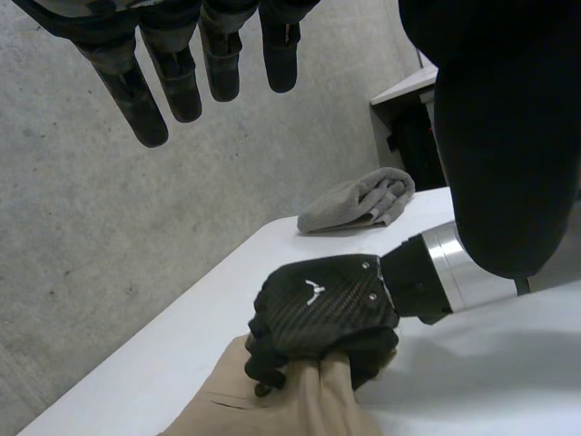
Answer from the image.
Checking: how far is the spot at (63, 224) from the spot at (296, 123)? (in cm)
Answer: 79.8 centimeters
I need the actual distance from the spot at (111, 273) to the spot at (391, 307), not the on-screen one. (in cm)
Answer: 57.7 centimeters
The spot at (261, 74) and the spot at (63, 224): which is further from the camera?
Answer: The spot at (261, 74)
